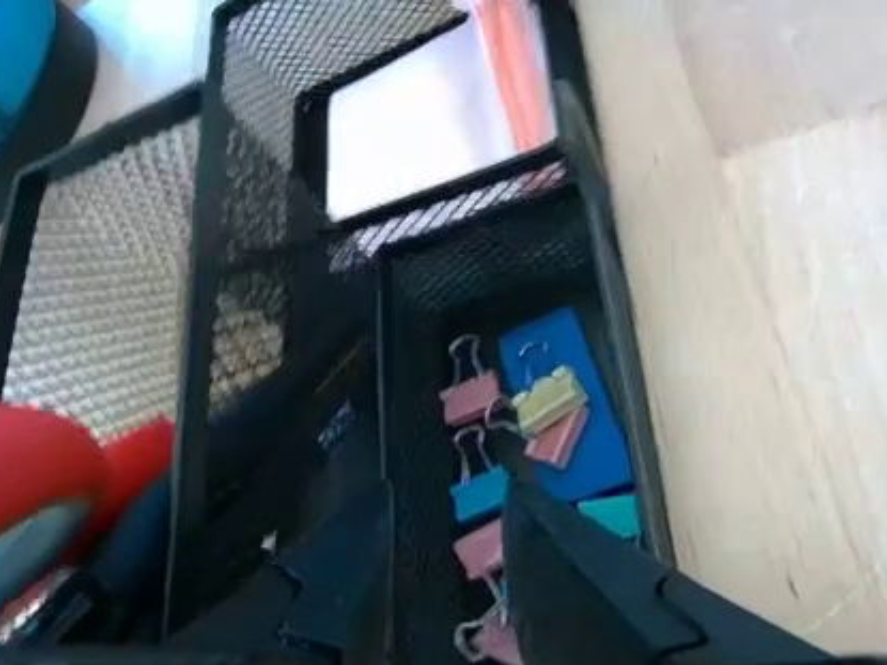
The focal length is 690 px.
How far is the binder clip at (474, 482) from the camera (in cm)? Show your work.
Real size ≈ 2.2 cm
Endpoints: (453, 439), (489, 511)
Size in the image = √((489 − 453)² + (511 − 439)²) = 80 px
Depth = focal length × real size ÷ size in the image = 690 × 2.2 ÷ 80 = 19.0 cm
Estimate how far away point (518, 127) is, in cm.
20.9
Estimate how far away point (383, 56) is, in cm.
25.3
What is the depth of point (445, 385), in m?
0.192
